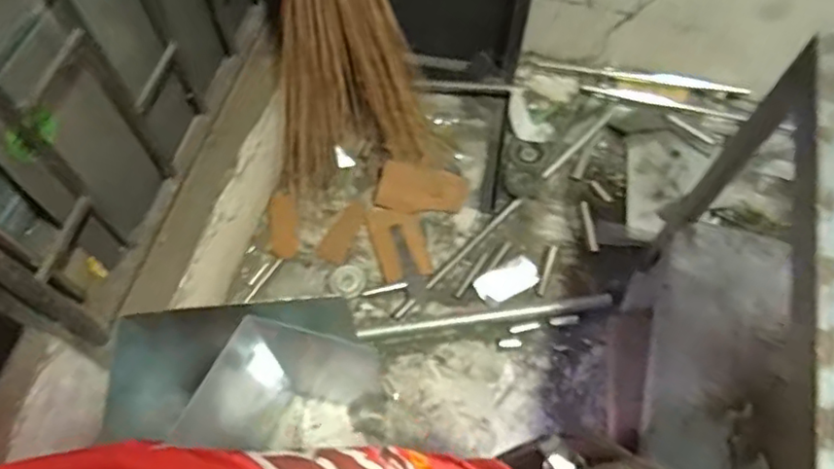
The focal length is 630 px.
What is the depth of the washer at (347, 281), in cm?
108.6
